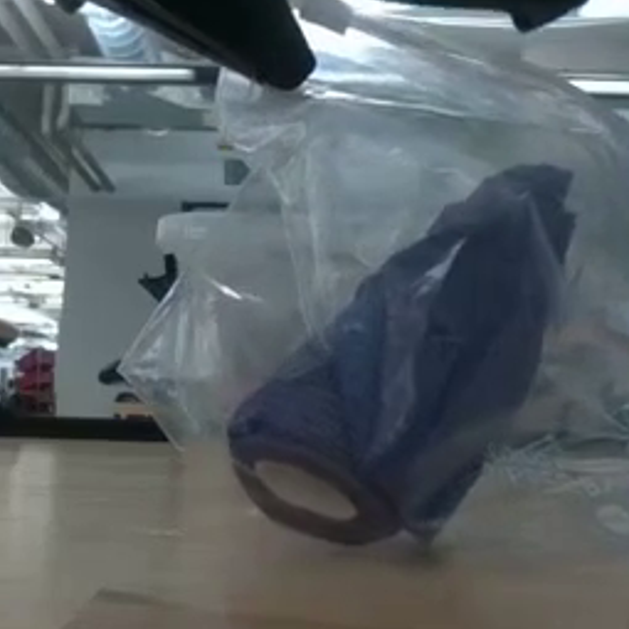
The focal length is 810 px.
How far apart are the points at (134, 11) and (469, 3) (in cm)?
11.0
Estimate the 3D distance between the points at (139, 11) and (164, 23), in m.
0.008
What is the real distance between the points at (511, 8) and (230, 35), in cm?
11.0
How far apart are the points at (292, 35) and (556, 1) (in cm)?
10.0
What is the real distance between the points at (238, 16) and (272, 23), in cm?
1.0
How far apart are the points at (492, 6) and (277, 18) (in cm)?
8.7
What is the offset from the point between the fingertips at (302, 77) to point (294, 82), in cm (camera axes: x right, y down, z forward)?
-0.2, 0.3, -0.4
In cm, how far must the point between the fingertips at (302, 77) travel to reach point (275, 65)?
1.1
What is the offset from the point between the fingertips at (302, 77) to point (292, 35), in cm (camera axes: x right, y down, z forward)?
-0.3, -0.9, -0.9
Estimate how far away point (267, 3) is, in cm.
21.6
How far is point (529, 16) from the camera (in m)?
0.287
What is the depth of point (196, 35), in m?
0.219
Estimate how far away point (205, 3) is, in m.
0.211
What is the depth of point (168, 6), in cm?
20.8
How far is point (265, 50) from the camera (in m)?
0.220
